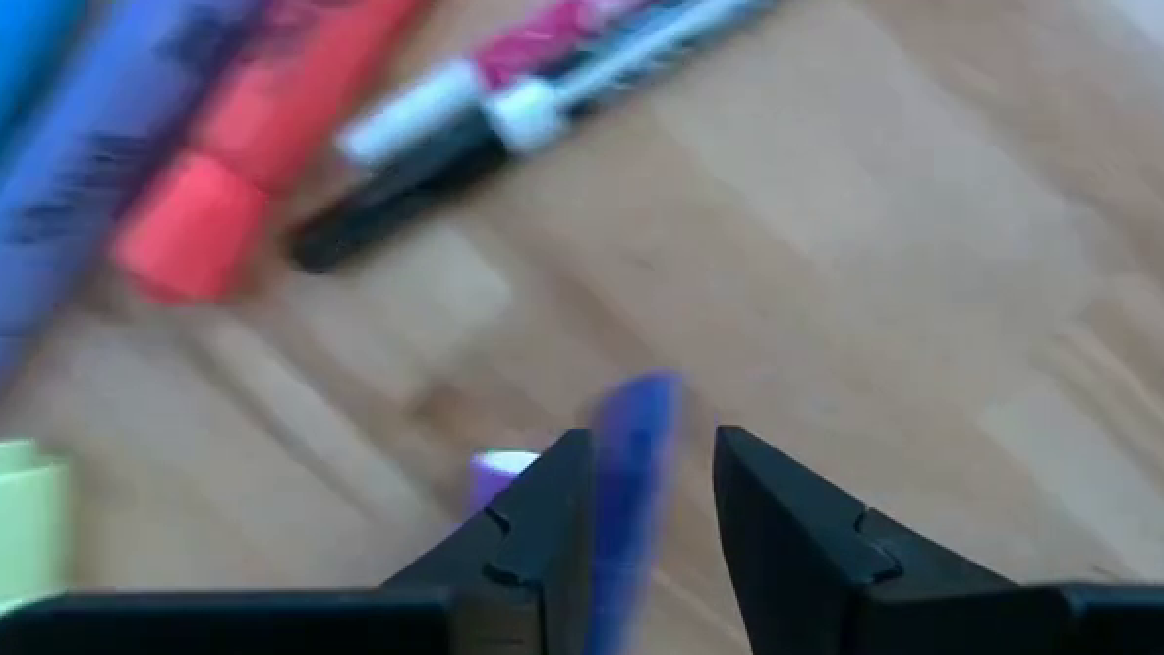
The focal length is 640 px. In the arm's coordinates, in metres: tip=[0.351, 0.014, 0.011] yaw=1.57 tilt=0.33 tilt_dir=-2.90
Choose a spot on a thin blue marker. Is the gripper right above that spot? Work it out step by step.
Thin blue marker: pixel (632, 504)
Spot straight below the gripper: (661, 432)
Error right in the image ≈ -0.006 m
Error up in the image ≈ -0.014 m
Image right, in the arm's axes = (cos(yaw), sin(yaw)) = (cos(1.57), sin(1.57)) = (0.001, 1.000)
Image up, in the arm's axes = (-sin(yaw), cos(yaw)) = (-1.000, 0.001)
Move = error right * image right + error up * image up = -0.006 * (0.001, 1.000) + (-0.014) * (-1.000, 0.001) = (0.014, -0.006) m
Goal = tip + move = (0.351, 0.014) + (0.014, -0.006) = (0.365, 0.008) m
Length of the move = sqrt(0.014^2 + (-0.006)^2) = 0.015 m
Lined up (within 0.02 m)? 0.015 < 0.02, so yes
